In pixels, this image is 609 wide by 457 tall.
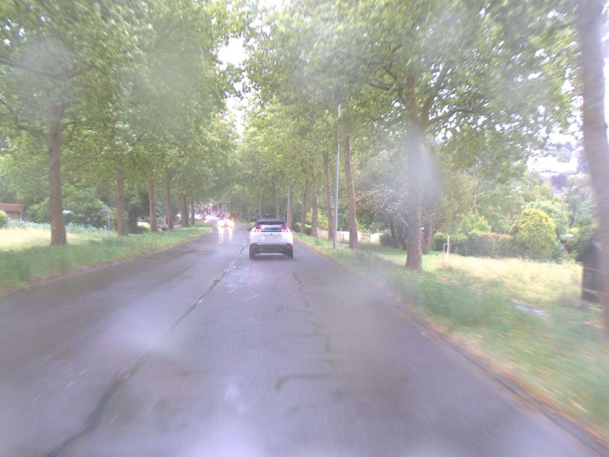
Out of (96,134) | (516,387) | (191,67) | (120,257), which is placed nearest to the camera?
(516,387)

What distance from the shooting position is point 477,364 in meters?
8.18

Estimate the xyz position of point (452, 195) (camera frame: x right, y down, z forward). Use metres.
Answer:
(13.10, -2.78, 63.45)

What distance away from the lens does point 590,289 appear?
25246 millimetres

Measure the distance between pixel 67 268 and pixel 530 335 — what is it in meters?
12.7

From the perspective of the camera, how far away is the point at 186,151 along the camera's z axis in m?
49.1

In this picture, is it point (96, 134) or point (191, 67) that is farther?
point (96, 134)

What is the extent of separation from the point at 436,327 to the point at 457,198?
180 ft

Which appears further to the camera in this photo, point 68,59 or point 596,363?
point 68,59

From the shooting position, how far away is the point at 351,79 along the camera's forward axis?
2409 cm

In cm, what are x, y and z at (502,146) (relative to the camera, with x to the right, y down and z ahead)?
(611, -242, 2221)

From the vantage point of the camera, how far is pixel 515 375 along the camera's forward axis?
7253mm

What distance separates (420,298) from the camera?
12.5 metres

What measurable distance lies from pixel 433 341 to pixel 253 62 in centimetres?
2189

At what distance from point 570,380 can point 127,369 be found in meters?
4.35

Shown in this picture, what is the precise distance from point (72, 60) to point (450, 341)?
46.0 feet

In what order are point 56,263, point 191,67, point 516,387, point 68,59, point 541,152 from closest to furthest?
1. point 516,387
2. point 56,263
3. point 68,59
4. point 541,152
5. point 191,67

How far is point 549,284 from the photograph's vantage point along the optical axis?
31800 mm

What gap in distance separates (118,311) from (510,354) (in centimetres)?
676

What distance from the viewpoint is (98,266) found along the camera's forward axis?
21.9 meters

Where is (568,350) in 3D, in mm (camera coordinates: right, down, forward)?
(2894, 1277, 7925)

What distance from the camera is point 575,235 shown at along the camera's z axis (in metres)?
58.8
